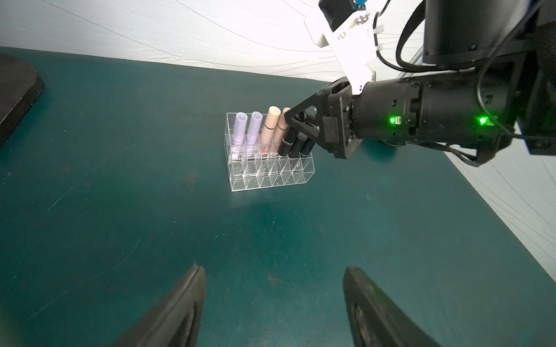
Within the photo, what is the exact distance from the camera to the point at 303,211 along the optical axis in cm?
33.6

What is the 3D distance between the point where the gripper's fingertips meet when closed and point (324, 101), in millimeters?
169

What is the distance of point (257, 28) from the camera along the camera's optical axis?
45.2cm

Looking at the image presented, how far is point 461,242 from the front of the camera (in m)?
0.41

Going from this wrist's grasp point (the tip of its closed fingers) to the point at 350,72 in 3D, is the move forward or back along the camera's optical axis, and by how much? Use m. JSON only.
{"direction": "forward", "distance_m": 0.088}

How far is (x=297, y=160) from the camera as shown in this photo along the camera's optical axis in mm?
330

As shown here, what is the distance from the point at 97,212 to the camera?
0.25 metres

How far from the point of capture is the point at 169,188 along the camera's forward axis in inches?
11.41

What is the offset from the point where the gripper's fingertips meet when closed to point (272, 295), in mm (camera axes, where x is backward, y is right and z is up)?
(-160, -2, -106)

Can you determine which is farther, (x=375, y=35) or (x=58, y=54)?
(x=58, y=54)

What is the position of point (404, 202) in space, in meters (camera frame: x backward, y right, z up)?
(-0.420, 0.280, -0.069)

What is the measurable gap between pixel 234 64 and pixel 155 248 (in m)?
0.43

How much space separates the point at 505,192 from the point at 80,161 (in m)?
0.91

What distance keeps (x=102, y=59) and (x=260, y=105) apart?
32.3cm

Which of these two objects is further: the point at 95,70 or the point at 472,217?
the point at 472,217

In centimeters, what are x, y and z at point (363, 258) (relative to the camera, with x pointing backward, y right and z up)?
(-32.1, 14.6, -14.0)

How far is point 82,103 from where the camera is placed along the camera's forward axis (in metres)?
0.32

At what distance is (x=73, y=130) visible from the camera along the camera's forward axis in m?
0.29

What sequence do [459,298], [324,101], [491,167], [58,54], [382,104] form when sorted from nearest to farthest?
[382,104] < [324,101] < [459,298] < [58,54] < [491,167]

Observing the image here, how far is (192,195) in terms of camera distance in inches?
11.57

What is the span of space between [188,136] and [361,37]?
29.5 centimetres

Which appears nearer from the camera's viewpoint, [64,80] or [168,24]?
[64,80]

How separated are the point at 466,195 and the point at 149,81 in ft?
2.56

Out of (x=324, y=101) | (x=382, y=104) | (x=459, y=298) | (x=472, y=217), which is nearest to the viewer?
(x=382, y=104)

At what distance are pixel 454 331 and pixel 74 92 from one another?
712 mm

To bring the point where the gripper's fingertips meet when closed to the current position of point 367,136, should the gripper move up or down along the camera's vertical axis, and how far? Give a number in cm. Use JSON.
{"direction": "up", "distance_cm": 8.1}

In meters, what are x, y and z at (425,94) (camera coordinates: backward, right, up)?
(-0.157, 0.122, 0.056)
